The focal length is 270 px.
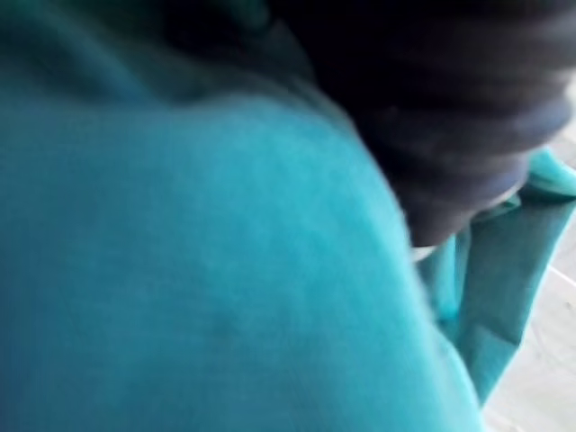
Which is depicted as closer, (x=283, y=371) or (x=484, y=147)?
(x=283, y=371)

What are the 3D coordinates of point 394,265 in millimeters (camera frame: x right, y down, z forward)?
(18, 8, 50)

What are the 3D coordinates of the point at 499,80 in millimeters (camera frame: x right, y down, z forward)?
(47, -33, 63)

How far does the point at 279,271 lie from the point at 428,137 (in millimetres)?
54

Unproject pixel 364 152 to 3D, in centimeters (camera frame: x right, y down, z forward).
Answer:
(1.5, -1.5, 5.9)

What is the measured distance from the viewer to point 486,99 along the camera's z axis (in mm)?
64

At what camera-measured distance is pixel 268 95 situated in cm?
5.5

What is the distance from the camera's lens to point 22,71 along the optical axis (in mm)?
33

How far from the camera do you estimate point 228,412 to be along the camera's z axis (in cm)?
4.0

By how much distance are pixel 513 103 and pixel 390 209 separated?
0.133 ft

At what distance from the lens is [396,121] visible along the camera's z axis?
0.070 metres

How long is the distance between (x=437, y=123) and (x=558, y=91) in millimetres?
25

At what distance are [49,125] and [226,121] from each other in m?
0.025

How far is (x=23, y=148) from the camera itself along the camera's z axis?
0.036 meters

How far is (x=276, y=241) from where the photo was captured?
42mm

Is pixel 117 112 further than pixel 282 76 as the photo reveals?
No

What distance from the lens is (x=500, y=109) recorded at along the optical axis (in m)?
0.064

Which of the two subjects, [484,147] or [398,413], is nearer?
[398,413]

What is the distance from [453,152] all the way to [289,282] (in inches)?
2.19

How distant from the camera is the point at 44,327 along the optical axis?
0.118ft
